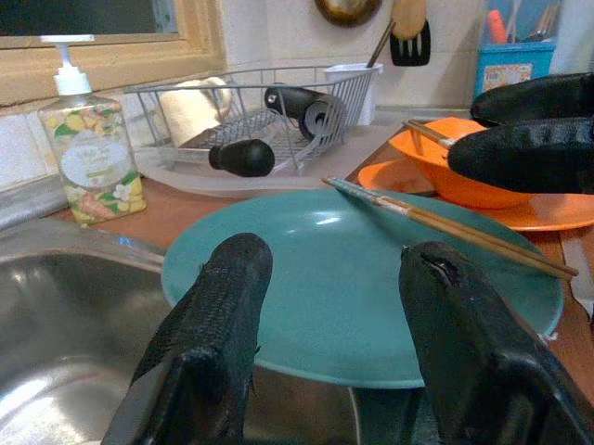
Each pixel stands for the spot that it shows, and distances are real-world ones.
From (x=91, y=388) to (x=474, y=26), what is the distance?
0.796 meters

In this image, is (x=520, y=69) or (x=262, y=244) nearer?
(x=262, y=244)

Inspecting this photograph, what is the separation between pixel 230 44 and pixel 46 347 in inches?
24.38

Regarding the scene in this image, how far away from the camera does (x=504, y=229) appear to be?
26.6cm

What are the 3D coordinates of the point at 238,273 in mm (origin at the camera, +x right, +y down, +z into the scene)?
(-13, 10, 78)

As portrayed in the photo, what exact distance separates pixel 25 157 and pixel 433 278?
51.1 cm

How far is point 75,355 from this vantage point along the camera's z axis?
38.2cm

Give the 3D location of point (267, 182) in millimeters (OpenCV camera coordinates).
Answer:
(-35, -45, 417)

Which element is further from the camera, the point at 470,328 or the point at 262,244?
the point at 262,244

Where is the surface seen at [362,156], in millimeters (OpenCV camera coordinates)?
(89, -95, 533)

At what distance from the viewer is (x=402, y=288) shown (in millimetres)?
103

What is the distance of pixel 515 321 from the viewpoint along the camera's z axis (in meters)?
0.065

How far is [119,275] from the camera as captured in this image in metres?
0.330

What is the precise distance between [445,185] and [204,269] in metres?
0.313

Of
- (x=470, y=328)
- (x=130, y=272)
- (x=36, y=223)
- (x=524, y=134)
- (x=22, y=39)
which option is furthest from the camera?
(x=22, y=39)

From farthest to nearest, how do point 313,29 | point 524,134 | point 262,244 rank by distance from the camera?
1. point 313,29
2. point 524,134
3. point 262,244

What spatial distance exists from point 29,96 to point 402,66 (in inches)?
24.98

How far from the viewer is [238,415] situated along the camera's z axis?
0.068 metres

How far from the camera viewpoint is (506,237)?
0.257 metres

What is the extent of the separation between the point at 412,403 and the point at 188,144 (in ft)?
1.489

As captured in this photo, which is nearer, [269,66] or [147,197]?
[147,197]

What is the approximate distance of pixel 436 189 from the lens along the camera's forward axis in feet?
1.222

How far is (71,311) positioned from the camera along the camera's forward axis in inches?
14.14
